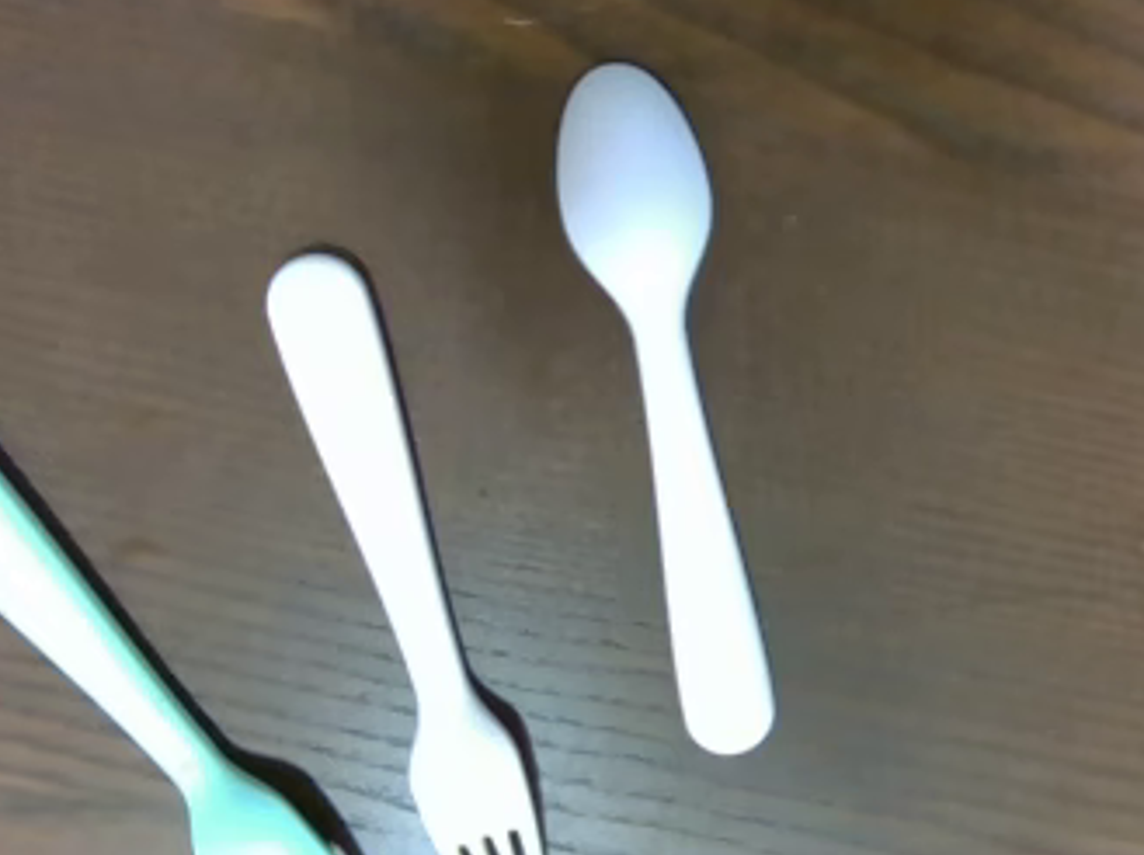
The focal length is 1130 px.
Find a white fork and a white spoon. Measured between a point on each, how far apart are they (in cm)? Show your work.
White fork: at (467, 766), depth: about 26.9 cm
White spoon: at (631, 161), depth: about 25.2 cm
Gap across the image: about 14.4 cm
Depth gap = 26.9 - 25.2 = 1.7 cm
Total distance = sqrt(gap across the image^2 + depth gap^2) = sqrt(14.4^2 + 1.7^2) = 14.5 cm
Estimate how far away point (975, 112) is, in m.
0.264
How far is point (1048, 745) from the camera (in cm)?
28.9
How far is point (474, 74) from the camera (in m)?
0.251
